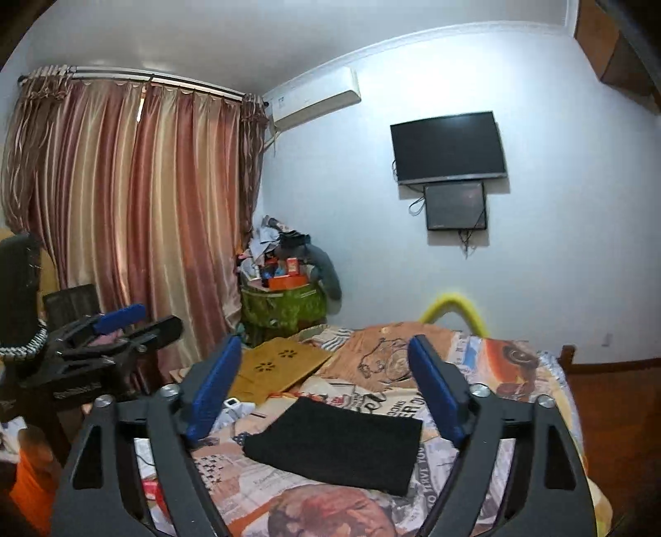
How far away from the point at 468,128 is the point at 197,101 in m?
2.114

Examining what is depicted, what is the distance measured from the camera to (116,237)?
1267 millimetres

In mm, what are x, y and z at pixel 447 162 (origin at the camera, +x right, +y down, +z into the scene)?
(755, -686, 1311)

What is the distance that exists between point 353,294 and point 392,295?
0.315 m

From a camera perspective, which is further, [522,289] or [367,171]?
[367,171]

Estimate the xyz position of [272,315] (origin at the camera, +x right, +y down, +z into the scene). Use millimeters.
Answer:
(-370, 297, 1831)

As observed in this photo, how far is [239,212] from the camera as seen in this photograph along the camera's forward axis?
7.022 feet

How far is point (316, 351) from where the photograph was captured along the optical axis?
105.4 centimetres

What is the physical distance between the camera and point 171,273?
1535 millimetres

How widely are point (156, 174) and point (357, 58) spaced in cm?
180.2

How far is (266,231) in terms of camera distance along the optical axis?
6.988ft

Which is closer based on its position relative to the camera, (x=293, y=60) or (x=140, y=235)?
(x=140, y=235)

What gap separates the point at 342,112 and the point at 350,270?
1.263m

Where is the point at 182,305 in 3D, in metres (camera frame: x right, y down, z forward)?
(-0.970, 0.210, 1.573)

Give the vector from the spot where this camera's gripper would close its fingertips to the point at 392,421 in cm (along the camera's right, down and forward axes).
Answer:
(14.5, 26.9, 32.9)

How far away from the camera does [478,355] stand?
72.2 cm

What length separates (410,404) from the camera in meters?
0.547

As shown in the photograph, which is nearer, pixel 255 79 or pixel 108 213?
pixel 108 213

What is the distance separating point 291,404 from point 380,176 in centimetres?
155.2

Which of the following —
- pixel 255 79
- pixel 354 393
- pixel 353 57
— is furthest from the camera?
pixel 255 79

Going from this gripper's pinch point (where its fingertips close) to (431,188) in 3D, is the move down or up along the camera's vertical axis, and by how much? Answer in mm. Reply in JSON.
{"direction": "up", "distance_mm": 564}

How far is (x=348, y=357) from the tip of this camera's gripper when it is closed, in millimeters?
807

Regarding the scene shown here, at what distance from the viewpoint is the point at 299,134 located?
199.8 centimetres

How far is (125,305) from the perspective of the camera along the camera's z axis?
131.9 centimetres

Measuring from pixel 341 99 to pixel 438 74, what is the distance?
775 mm

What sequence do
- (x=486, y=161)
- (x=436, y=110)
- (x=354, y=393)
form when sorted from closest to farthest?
(x=354, y=393)
(x=486, y=161)
(x=436, y=110)

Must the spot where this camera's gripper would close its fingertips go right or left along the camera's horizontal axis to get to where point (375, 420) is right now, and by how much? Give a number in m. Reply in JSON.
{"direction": "right", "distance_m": 0.111}
